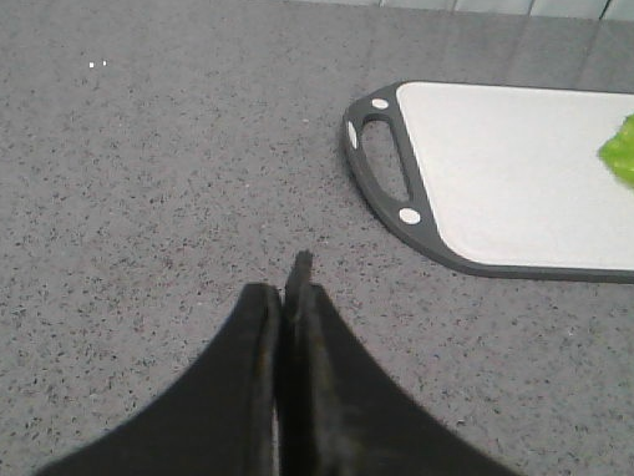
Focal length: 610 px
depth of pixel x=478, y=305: 393 mm
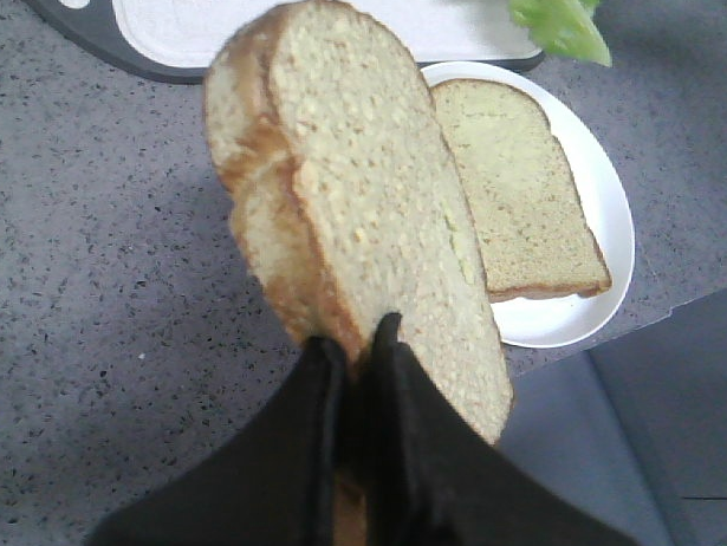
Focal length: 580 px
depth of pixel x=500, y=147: 330 mm
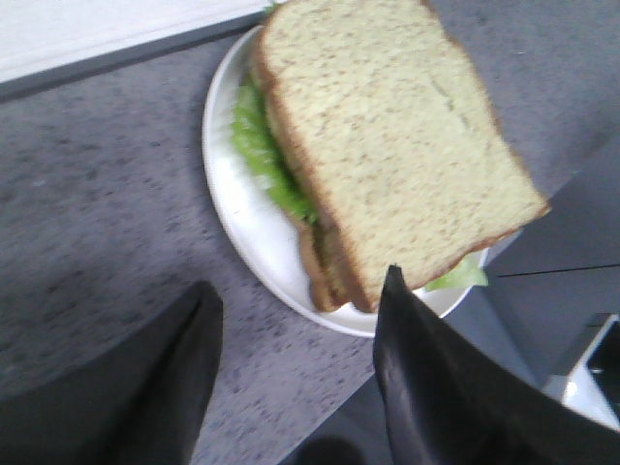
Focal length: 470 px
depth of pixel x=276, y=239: 242 mm
